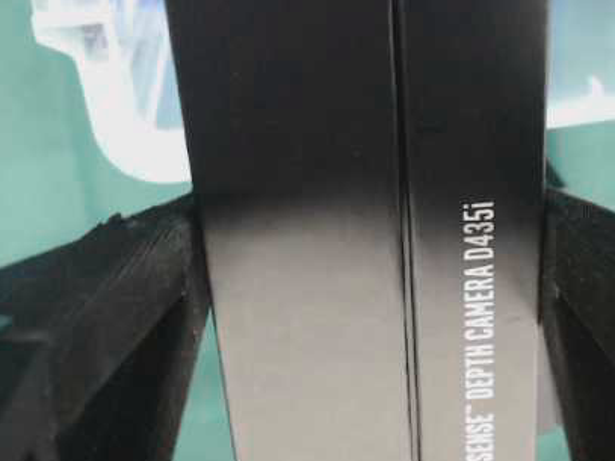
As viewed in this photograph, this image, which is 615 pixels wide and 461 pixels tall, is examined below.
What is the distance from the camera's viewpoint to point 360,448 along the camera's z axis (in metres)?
0.171

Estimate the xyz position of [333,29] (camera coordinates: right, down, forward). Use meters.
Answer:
(0.004, -0.029, 0.140)

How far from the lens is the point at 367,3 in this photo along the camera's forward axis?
13.8 centimetres

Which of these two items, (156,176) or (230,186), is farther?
(156,176)

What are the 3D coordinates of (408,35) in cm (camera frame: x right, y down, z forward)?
(1.5, -2.9, 14.0)

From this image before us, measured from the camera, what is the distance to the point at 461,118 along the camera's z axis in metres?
0.145

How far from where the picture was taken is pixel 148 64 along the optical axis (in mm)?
350

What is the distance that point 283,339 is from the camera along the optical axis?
163 millimetres

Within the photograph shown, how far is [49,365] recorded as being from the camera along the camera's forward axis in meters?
0.101

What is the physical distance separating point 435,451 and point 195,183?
64mm

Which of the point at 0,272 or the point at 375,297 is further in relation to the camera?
the point at 375,297

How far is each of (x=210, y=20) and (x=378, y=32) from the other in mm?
25

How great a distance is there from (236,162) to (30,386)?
0.061 metres

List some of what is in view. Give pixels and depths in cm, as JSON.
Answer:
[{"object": "box", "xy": [343, 120], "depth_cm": 14.6}]

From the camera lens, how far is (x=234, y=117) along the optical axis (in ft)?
0.481

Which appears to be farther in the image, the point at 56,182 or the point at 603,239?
the point at 56,182

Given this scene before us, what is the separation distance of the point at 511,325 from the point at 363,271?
2.7cm

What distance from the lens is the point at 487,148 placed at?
0.147m
